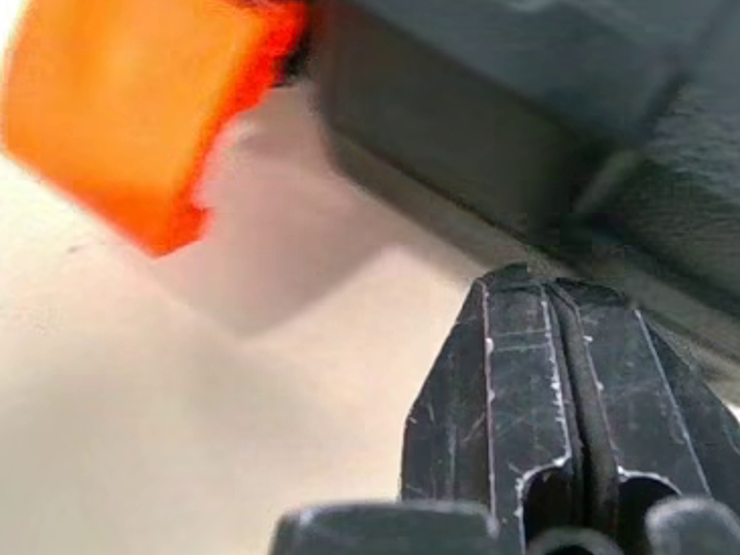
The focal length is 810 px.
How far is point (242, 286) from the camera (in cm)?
13.6
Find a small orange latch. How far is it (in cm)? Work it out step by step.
Position in the image: (151, 39)
Opposite edges: (26, 13), (228, 117)
Apparent size = √((228 - 26)² + (117 - 13)²) = 227 px
Actual size ≈ 2.8 cm
Depth = focal length · actual size / apparent size = 810 · 2.8 / 227 = 10.0 cm
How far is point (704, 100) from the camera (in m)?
0.080
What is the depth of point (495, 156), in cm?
9.1
